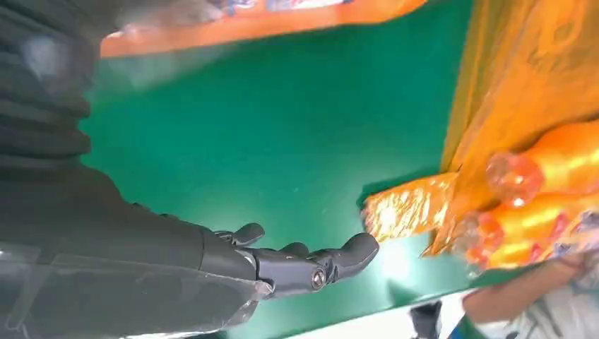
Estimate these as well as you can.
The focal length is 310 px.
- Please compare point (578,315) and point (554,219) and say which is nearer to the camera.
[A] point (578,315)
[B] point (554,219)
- B
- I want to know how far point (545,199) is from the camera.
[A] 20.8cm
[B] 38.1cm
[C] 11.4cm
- B
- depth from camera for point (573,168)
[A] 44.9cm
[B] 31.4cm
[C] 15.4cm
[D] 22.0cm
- B
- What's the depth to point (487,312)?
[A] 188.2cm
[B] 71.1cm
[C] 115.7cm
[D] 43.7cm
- B
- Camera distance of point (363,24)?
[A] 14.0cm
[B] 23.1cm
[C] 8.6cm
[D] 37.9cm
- B
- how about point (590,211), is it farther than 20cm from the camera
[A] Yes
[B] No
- A
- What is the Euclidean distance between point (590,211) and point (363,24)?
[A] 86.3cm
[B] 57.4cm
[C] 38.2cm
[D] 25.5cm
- C
